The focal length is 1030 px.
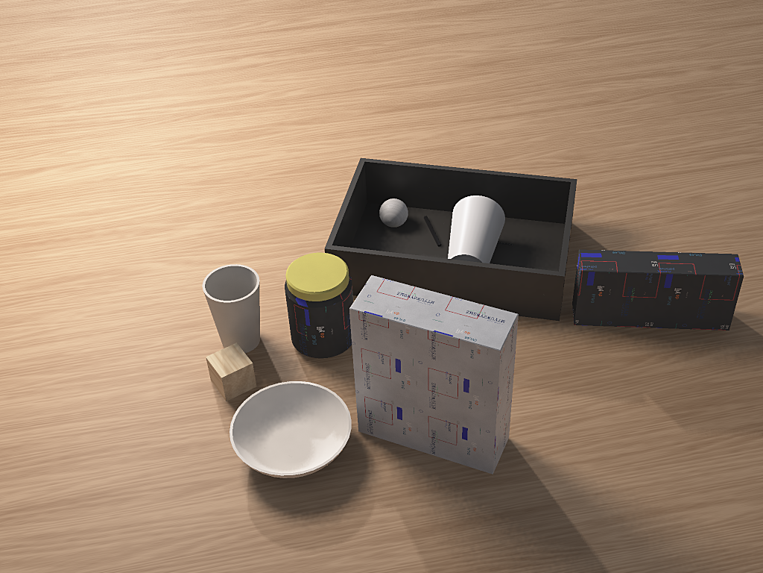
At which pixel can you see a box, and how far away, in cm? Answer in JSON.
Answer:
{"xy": [656, 289], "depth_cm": 123.3}

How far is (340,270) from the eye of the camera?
47.58 inches

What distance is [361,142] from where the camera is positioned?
1598 millimetres

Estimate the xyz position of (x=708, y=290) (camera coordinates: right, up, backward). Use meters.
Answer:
(0.390, -0.005, -1.227)

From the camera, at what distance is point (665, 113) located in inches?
64.23

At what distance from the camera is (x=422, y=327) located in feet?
3.332

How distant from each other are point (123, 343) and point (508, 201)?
55.1 cm

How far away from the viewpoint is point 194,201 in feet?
4.928

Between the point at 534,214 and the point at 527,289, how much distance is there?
0.195 meters

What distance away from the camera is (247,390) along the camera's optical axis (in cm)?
122.1

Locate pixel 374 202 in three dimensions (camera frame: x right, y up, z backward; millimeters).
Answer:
(-10, 120, -1477)

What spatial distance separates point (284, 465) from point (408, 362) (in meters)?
0.195

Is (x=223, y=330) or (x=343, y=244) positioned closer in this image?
(x=223, y=330)

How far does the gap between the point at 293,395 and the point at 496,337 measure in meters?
0.292

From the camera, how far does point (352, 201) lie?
4.537 ft

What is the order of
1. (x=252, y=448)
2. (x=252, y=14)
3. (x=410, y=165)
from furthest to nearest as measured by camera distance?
1. (x=252, y=14)
2. (x=410, y=165)
3. (x=252, y=448)

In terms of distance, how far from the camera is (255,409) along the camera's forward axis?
3.845 feet

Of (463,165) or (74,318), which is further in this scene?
(463,165)
